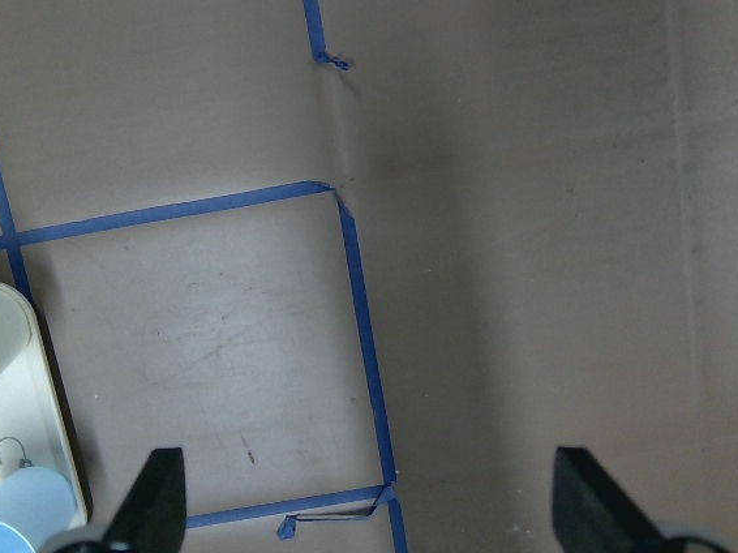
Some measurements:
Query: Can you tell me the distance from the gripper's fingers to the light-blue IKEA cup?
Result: approx 34.9 cm
